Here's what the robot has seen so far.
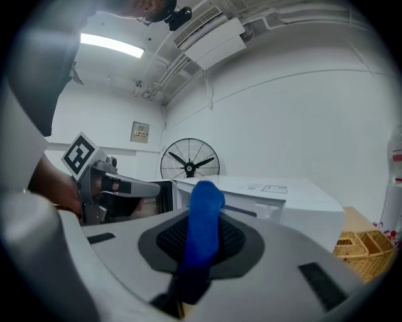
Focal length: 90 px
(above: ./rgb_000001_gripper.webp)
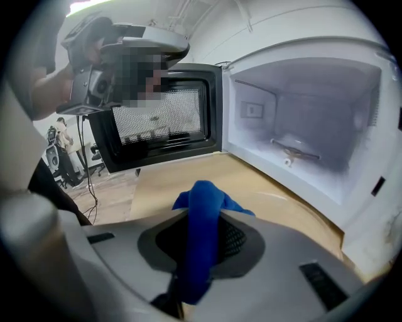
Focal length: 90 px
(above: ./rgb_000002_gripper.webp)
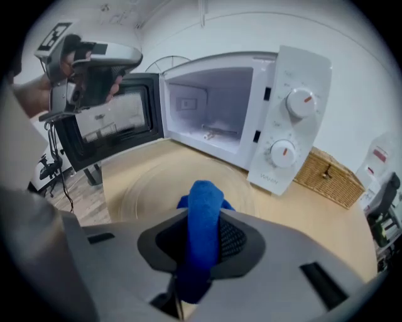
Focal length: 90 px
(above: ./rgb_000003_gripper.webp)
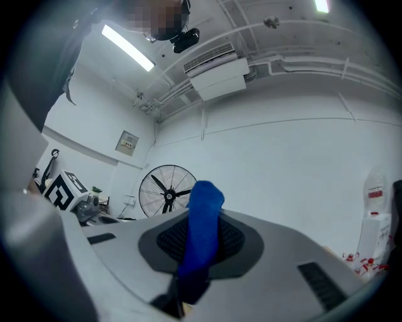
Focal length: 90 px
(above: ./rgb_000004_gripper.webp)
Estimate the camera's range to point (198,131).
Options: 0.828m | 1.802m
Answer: 1.802m
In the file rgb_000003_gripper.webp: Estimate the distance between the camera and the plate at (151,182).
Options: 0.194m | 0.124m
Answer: 0.194m
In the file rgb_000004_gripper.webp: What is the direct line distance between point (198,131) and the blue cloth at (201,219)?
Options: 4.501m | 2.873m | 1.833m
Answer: 1.833m
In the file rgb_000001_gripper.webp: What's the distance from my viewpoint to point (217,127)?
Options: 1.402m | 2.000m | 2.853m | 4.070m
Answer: 1.402m
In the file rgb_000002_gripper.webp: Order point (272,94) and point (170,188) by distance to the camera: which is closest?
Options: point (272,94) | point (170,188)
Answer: point (170,188)
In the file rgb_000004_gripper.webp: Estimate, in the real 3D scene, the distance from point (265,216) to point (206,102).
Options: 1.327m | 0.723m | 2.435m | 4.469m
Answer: 2.435m
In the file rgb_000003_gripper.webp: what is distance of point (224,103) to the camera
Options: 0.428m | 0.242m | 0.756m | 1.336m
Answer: 0.428m
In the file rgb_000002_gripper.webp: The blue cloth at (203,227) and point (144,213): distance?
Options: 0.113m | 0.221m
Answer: 0.113m
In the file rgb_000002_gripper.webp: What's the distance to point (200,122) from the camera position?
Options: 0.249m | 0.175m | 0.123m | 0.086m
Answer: 0.249m
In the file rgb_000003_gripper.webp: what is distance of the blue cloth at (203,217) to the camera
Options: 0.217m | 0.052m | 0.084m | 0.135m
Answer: 0.084m
